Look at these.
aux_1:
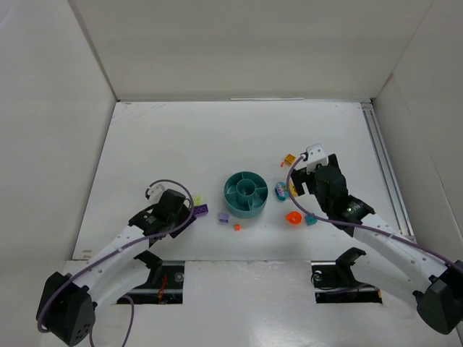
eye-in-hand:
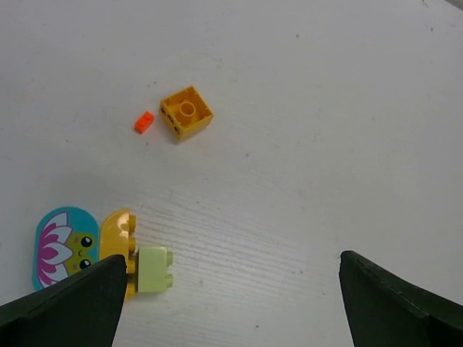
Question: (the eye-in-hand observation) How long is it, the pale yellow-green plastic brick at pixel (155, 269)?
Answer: 3 cm

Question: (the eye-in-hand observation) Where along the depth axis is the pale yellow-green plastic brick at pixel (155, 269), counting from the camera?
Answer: 25 cm

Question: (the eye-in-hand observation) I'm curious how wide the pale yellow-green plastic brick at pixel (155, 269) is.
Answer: 2 cm

